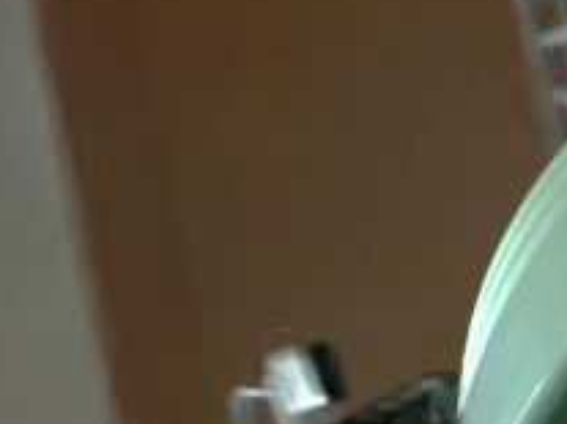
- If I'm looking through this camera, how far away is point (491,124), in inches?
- Maybe 39.5 inches.
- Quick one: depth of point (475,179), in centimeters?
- Roughly 101.0 centimeters from the viewpoint.
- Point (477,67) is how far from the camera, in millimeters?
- About 1006 millimeters.
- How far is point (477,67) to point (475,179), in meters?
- I'd say 0.131 meters.
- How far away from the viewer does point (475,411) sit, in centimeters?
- About 8.3 centimeters.
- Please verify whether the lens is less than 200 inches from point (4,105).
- yep
